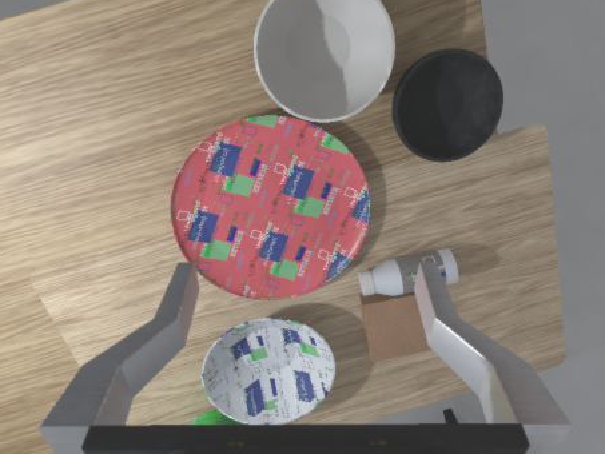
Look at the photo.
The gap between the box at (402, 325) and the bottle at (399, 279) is 8 mm.
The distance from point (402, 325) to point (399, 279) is 83 mm.
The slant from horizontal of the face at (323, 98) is 49°.
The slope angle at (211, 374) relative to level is 48°.
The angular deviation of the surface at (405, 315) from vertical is 90°.
